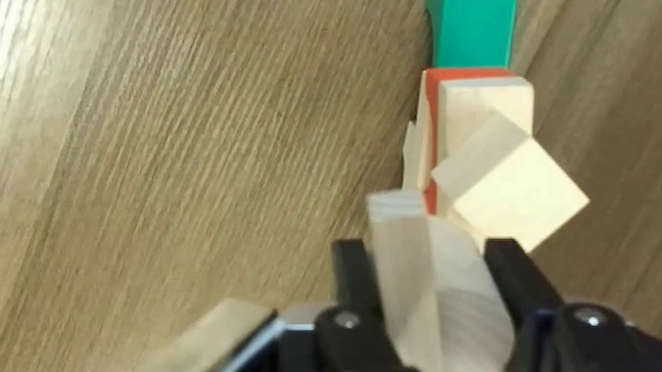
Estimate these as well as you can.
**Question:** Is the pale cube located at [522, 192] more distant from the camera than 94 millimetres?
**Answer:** yes

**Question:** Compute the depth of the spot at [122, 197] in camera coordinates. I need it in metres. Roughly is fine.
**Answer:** approximately 0.33 metres

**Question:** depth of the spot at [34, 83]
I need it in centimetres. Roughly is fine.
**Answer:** approximately 31 centimetres

